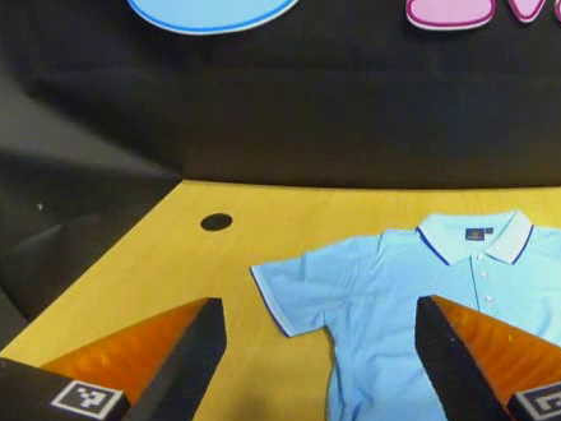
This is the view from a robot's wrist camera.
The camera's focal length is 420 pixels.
1. Is it the case that the point at column 528, row 282 lies farther from the camera than the point at column 38, row 52?
(A) Yes
(B) No
B
2. Give an estimate of the distance between the point at column 260, row 290 and the point at column 51, row 258.
(A) 46.9 cm
(B) 10.1 cm
(C) 16.9 cm
(D) 28.1 cm
A
3. So how far away from us is the point at column 184, row 406 in this picture?
(A) 20.7 cm
(B) 6.1 cm
(C) 11.3 cm
C
4. How far back from the lens is the point at column 260, row 290?
(A) 49.5 cm
(B) 23.9 cm
A
5. depth from camera for the point at column 51, row 258
(A) 70.4 cm
(B) 102.5 cm
A
6. Depth estimate for the point at column 28, row 14, please.
(A) 80.9 cm
(B) 49.7 cm
B
7. Depth of the point at column 353, row 15 from the viewer?
(A) 26.7 cm
(B) 10.0 cm
(C) 43.6 cm
(D) 16.4 cm
C
8. Between the point at column 353, row 15 and the point at column 184, row 406, how far is it?
(A) 23.0 cm
(B) 10.9 cm
(C) 48.5 cm
(D) 102.5 cm
C
